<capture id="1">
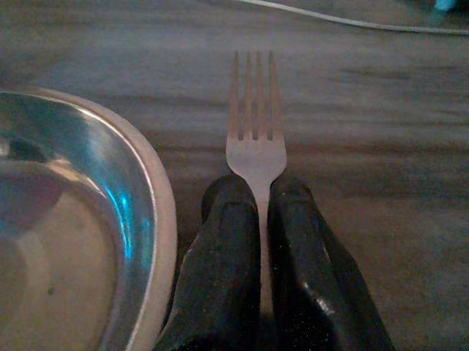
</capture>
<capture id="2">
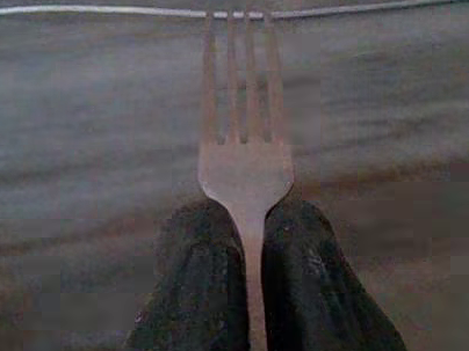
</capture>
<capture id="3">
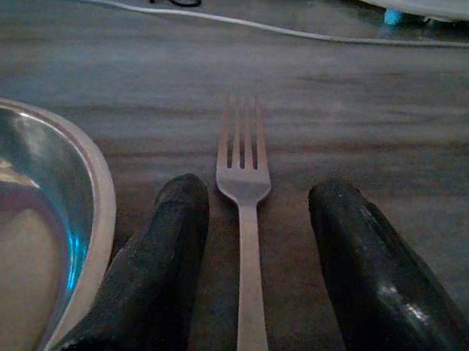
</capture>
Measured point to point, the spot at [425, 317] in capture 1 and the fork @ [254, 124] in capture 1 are 0.10 meters apart.
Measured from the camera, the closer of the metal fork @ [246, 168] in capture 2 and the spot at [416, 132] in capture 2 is the metal fork @ [246, 168] in capture 2.
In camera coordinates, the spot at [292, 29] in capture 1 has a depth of 0.25 meters.
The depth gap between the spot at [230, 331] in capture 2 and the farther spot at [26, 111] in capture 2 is 0.14 meters.
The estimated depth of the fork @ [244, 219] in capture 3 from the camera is 0.11 meters.
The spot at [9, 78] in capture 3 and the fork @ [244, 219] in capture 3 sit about 0.18 meters from each other.
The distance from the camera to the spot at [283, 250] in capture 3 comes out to 0.11 meters.
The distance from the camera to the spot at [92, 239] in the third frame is 0.07 meters.
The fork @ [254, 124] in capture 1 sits 0.13 meters from the camera.
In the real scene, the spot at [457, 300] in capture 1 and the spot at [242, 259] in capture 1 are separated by 0.09 meters, point to point.
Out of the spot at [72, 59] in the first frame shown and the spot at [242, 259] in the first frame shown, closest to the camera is the spot at [242, 259] in the first frame shown.
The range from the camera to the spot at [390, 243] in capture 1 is 0.11 meters.
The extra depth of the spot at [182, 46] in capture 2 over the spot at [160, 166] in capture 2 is 0.07 meters.
